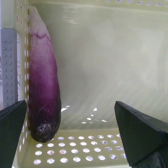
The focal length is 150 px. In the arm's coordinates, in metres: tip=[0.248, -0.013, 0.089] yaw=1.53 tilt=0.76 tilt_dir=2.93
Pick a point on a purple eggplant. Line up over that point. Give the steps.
Purple eggplant: pixel (43, 91)
Where the gripper would land: (61, 91)
Gap right in the image ≈ -0.025 m
Gap up in the image ≈ 0.007 m
Image right, in the arm's axes = (cos(yaw), sin(yaw)) = (cos(1.53), sin(1.53)) = (0.041, 0.999)
Image up, in the arm's axes = (-sin(yaw), cos(yaw)) = (-0.999, 0.041)
Move = gap right * image right + gap up * image up = -0.025 * (0.041, 0.999) + 0.007 * (-0.999, 0.041) = (-0.008, -0.025) m
Target = tip + move = (0.248, -0.013) + (-0.008, -0.025) = (0.240, -0.038) m
Distance to move = sqrt((-0.008)^2 + (-0.025)^2) = 0.026 m
Already lined up (within 0.02 m)? 0.026 >= 0.02, so no
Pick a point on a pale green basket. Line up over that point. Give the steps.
Pale green basket: pixel (133, 52)
Where the gripper would land: (61, 91)
Gap right in the image ≈ 0.113 m
Gap up in the image ≈ 0.061 m
Image right, in the arm's axes = (cos(yaw), sin(yaw)) = (cos(1.53), sin(1.53)) = (0.041, 0.999)
Image up, in the arm's axes = (-sin(yaw), cos(yaw)) = (-0.999, 0.041)
Move = gap right * image right + gap up * image up = 0.113 * (0.041, 0.999) + 0.061 * (-0.999, 0.041) = (-0.056, 0.115) m
Target = tip + move = (0.248, -0.013) + (-0.056, 0.115) = (0.192, 0.102) m
Distance to move = sqrt((-0.056)^2 + 0.115^2) = 0.128 m
Already lined up (within 0.02 m)? 0.128 >= 0.02, so no
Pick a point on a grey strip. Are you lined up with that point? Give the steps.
Grey strip: pixel (8, 66)
Where the gripper would land: (61, 91)
Gap right in the image ≈ -0.056 m
Gap up in the image ≈ 0.038 m
Image right, in the arm's axes = (cos(yaw), sin(yaw)) = (cos(1.53), sin(1.53)) = (0.041, 0.999)
Image up, in the arm's axes = (-sin(yaw), cos(yaw)) = (-0.999, 0.041)
Move = gap right * image right + gap up * image up = -0.056 * (0.041, 0.999) + 0.038 * (-0.999, 0.041) = (-0.040, -0.054) m
Target = tip + move = (0.248, -0.013) + (-0.040, -0.054) = (0.208, -0.067) m
Distance to move = sqrt((-0.040)^2 + (-0.054)^2) = 0.067 m
Lined up (within 0.02 m)? 0.067 >= 0.02, so no
